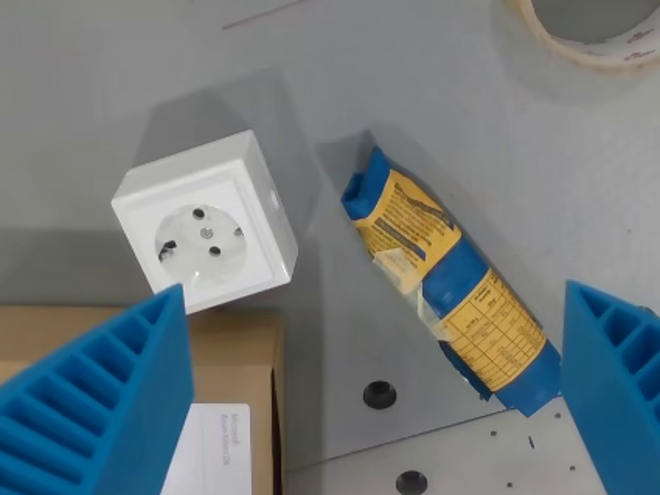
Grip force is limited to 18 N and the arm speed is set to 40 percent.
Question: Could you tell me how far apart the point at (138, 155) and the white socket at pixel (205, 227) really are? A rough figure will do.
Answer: 5 cm

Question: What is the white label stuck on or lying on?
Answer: The white label is on the brown cardboard box.

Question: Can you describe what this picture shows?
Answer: Between two blue gripper fingers, a white power socket, a blue package with yellow labels, a cardboard box and part of a roll of tape can be seen on a grey surface.

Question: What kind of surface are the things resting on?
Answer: A flat grey tabletop

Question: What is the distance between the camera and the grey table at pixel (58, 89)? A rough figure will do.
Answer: 44 cm

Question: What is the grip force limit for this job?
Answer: 18 N

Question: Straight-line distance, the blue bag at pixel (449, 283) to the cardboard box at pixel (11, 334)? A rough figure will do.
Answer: 21 cm

